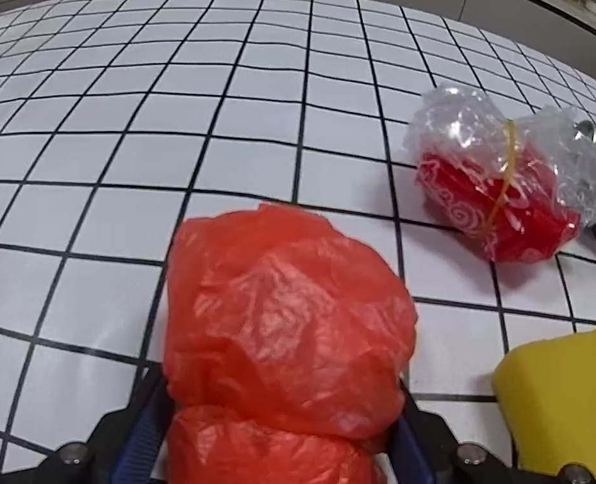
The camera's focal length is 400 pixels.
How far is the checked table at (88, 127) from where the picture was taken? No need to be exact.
approx. 7 in

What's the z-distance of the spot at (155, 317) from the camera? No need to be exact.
approx. 5 in

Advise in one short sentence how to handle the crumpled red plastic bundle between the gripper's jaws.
Grip it gently but securely so the thin plastic doesn't tear or slip.

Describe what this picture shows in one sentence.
A gripper is at a crumpled red plastic bundle on a white surface with a black grid pattern, with a clear and red plastic packet tied with a yellow band and part of a yellow object to the right.

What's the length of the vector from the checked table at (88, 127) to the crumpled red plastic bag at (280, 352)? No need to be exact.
approx. 7 in

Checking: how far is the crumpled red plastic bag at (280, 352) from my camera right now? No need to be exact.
approx. 3 in

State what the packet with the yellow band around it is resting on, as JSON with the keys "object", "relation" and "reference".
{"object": "packet with a yellow band", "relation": "on", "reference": "white surface with black grid lines"}

